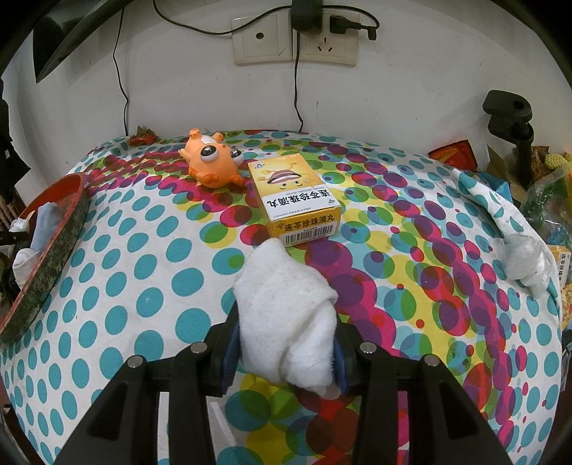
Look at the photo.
Question: How much is the width of the rolled white cloth?
(A) 0.8 in (B) 1.6 in (C) 0.4 in (D) 0.2 in
Answer: B

Question: what is distance between the orange toy seen at column 211, row 165 and the rolled white cloth seen at column 286, row 315
(A) 20.1 in (B) 11.2 in (C) 6.2 in (D) 36.2 in
Answer: C

Question: Please identify which of the rolled white cloth and the yellow box is nearest the camera.
(A) the rolled white cloth (B) the yellow box
Answer: A

